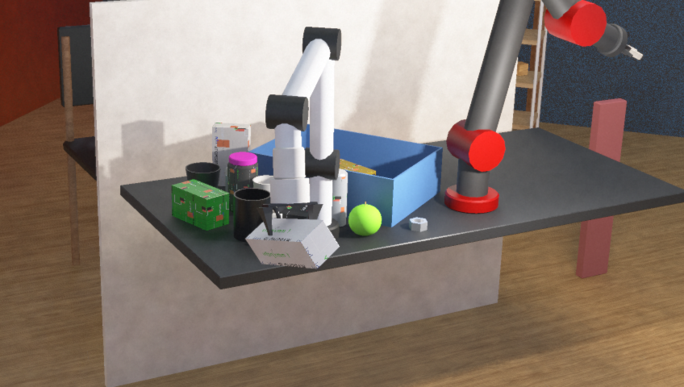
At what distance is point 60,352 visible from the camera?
141.35 inches

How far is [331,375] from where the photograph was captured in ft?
11.515

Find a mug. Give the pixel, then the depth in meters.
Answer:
(248, 210), 2.692 meters

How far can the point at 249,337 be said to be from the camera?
11.745ft

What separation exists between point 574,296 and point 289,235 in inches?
78.33

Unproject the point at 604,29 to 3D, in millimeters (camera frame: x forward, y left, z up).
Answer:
(2854, -629, 393)

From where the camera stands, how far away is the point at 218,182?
3.071 metres

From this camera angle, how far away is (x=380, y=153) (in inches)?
123.33

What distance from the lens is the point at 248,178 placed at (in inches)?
112.52

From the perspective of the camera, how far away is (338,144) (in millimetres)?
3184

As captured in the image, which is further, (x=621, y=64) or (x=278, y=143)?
(x=621, y=64)

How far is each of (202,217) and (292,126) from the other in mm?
506

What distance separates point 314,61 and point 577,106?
378.0 centimetres

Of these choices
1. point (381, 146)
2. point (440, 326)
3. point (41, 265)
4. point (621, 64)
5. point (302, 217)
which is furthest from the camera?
point (621, 64)

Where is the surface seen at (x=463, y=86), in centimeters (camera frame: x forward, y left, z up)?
(367.5, -37.5, 33.0)

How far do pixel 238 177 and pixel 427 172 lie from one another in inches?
18.98

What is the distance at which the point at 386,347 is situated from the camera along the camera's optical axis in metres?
3.687

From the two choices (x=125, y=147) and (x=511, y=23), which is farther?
(x=125, y=147)
